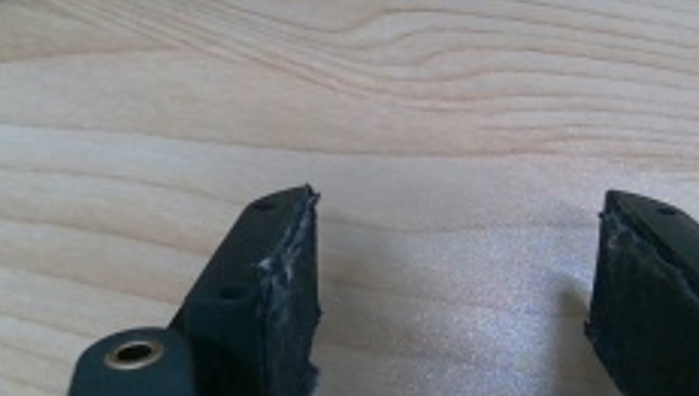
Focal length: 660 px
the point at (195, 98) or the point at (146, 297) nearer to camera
The point at (146, 297).
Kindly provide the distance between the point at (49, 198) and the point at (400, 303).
It's about 68 mm.
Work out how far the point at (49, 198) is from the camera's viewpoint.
Approximately 126 mm.
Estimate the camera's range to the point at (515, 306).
The camera is 110 mm from the point at (515, 306).
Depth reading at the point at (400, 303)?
It's roughly 111 mm from the lens.
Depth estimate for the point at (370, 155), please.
It's roughly 127 mm from the lens.
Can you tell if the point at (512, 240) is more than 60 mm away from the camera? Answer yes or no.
yes
